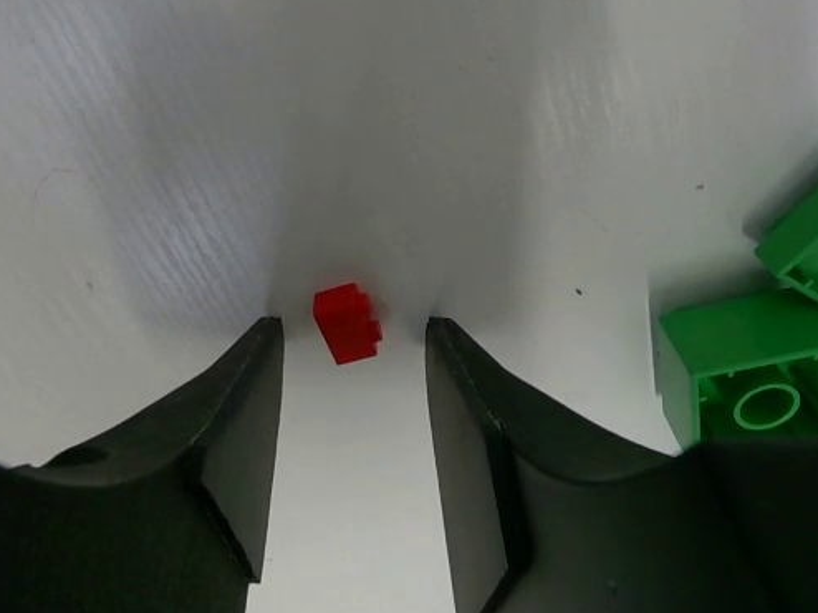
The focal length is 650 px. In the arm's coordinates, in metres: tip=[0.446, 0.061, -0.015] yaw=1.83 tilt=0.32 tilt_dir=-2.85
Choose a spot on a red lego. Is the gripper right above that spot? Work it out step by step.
Red lego: pixel (343, 313)
Where the gripper would land: (352, 334)
Error right in the image ≈ -0.002 m
Error up in the image ≈ 0.009 m
Image right, in the arm's axes = (cos(yaw), sin(yaw)) = (cos(1.83), sin(1.83)) = (-0.256, 0.967)
Image up, in the arm's axes = (-sin(yaw), cos(yaw)) = (-0.967, -0.256)
Move = error right × image right + error up × image up = -0.002 × (-0.256, 0.967) + 0.009 × (-0.967, -0.256) = (-0.008, -0.004) m
New position = tip + move = (0.446, 0.061) + (-0.008, -0.004) = (0.438, 0.057) m
Length of the move = √((-0.008)² + (-0.004)²) = 0.009 m
Lined up (within 0.02 m)? 0.009 < 0.02, so yes
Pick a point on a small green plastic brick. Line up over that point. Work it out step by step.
Small green plastic brick: pixel (762, 363)
Where the gripper would land: (352, 334)
Error right in the image ≈ 0.080 m
Error up in the image ≈ 0.010 m, ignoring height (the point only appears below the landing spot because of the viewpoint)
Image right, in the arm's axes = (cos(yaw), sin(yaw)) = (cos(1.83), sin(1.83)) = (-0.256, 0.967)
Image up, in the arm's axes = (-sin(yaw), cos(yaw)) = (-0.967, -0.256)
Move = error right × image right + error up × image up = 0.080 × (-0.256, 0.967) + 0.010 × (-0.967, -0.256) = (-0.030, 0.075) m
New position = tip + move = (0.446, 0.061) + (-0.030, 0.075) = (0.416, 0.136) m
Length of the move = √((-0.030)² + 0.075²) = 0.081 m
Lined up before the move (within 0.02 m)? 0.081 ≥ 0.02, so no
